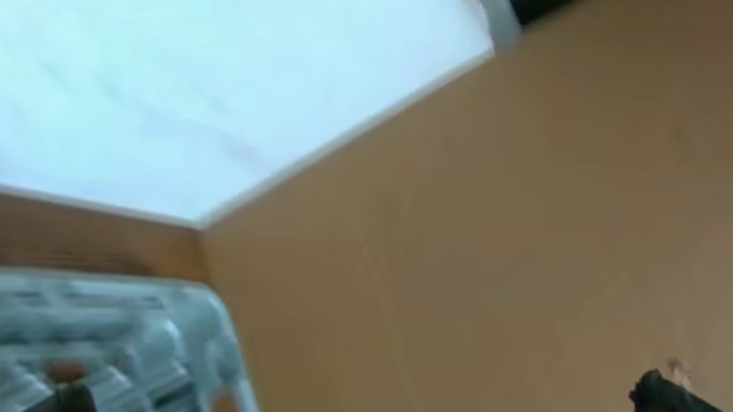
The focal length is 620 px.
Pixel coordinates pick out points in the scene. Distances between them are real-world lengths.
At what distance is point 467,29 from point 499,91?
2.43 inches

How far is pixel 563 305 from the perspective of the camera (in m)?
0.48

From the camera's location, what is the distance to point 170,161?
51.1 centimetres

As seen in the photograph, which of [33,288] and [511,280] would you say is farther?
[511,280]

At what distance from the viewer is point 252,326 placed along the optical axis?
603 mm

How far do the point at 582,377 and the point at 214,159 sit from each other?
0.35 metres

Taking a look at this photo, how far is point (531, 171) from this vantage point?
1.642 ft

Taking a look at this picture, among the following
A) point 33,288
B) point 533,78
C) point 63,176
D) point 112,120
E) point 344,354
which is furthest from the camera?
point 344,354

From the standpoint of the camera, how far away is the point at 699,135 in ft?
1.47

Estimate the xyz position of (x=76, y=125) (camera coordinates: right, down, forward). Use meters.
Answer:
(-0.200, -0.056, 0.419)

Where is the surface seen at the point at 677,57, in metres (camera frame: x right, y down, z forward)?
(0.232, -0.111, 0.460)

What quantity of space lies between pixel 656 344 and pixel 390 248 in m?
0.22

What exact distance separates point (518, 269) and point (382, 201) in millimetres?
136

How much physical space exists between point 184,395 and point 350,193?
9.23 inches

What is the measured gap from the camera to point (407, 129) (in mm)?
556

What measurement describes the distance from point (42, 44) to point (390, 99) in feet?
0.96

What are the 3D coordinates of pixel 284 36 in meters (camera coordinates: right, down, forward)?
(-0.056, -0.115, 0.418)

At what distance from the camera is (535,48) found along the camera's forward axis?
51.2 centimetres

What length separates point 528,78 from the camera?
1.679ft

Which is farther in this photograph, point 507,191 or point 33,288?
point 507,191

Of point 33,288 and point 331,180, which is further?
point 331,180

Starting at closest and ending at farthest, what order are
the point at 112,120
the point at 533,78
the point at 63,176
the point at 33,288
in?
the point at 33,288, the point at 112,120, the point at 63,176, the point at 533,78

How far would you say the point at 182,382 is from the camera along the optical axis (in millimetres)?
434
